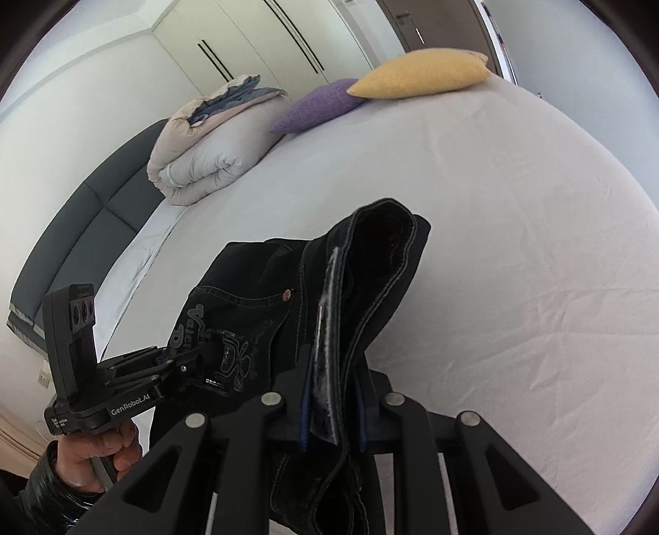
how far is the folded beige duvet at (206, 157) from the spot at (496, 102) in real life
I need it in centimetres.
121.1 cm
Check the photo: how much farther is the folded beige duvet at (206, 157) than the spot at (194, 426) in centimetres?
96.1 cm
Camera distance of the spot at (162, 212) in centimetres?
140.6 cm
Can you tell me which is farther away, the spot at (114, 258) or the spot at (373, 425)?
The spot at (114, 258)
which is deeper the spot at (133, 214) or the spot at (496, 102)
The spot at (133, 214)
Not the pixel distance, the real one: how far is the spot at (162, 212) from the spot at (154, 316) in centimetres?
111.0 cm
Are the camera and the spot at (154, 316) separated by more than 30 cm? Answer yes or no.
Yes
